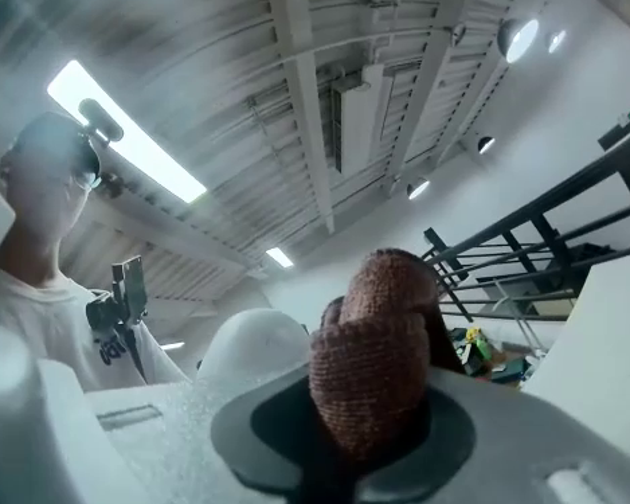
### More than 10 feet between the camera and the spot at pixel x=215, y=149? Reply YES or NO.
NO

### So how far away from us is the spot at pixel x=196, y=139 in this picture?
Roughly 5.3 feet

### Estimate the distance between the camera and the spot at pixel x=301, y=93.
Roughly 4.8 feet

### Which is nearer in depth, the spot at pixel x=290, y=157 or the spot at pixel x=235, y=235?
The spot at pixel x=290, y=157

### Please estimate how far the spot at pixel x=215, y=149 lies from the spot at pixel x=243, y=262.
Roughly 7.0 feet

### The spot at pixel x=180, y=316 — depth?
Roughly 12.0 feet

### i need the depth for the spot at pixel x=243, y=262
Roughly 11.8 feet

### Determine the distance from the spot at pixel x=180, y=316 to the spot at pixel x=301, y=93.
Roughly 13.8 feet

